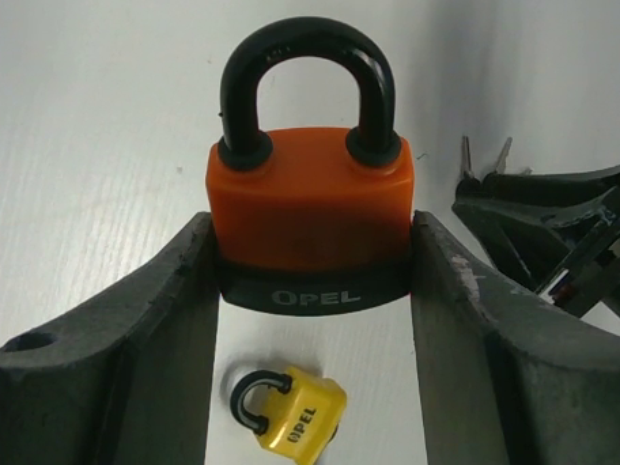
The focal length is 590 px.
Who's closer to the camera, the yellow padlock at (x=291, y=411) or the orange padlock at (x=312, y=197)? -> the orange padlock
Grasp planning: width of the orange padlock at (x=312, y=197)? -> about 4.4 centimetres
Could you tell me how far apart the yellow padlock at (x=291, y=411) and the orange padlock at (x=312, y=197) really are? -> about 24.8 centimetres
